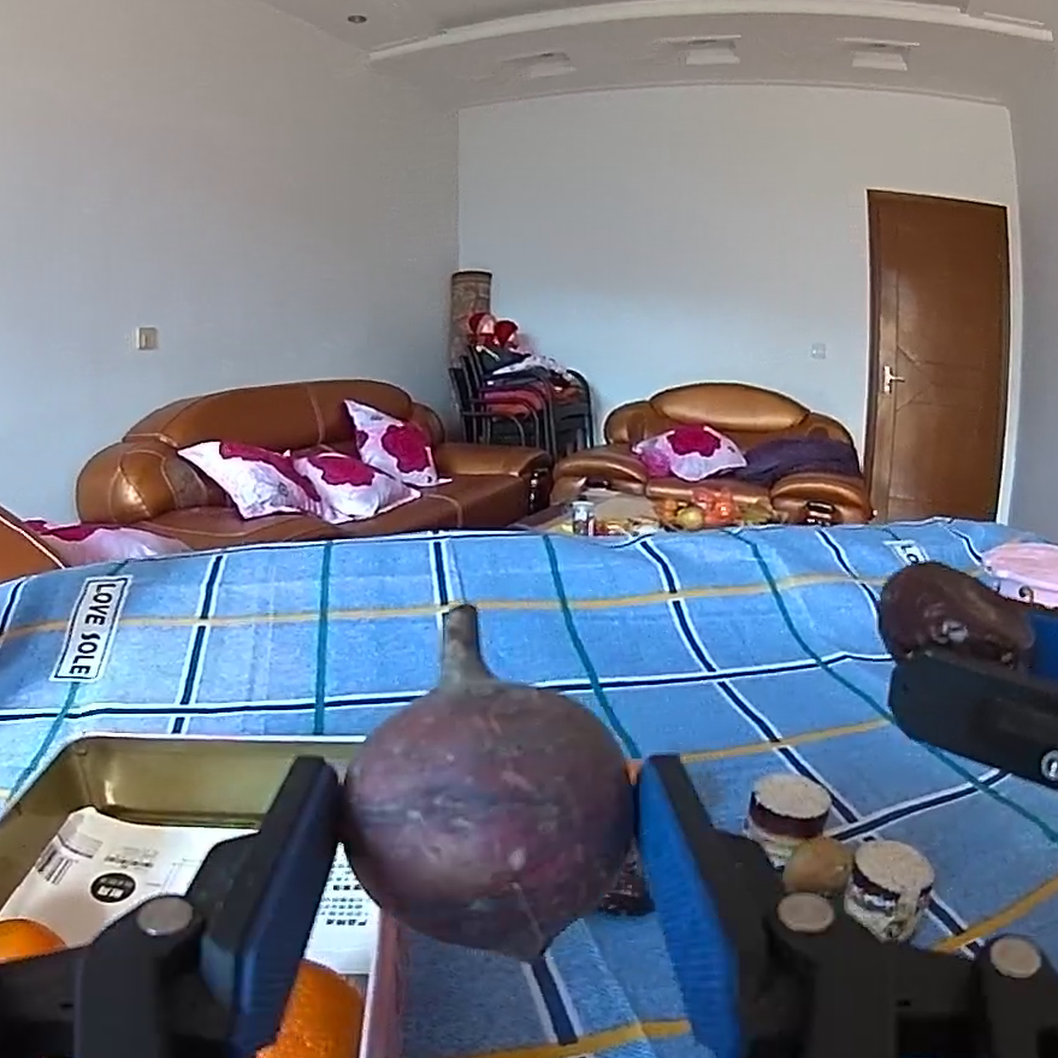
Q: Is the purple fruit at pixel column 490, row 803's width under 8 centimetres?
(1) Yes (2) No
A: (1) Yes
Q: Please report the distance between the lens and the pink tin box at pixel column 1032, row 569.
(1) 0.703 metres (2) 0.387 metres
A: (2) 0.387 metres
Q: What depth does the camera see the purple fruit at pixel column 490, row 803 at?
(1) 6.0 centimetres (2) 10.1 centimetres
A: (2) 10.1 centimetres
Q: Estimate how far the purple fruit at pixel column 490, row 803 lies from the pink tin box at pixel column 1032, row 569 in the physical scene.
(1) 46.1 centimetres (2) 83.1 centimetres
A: (1) 46.1 centimetres
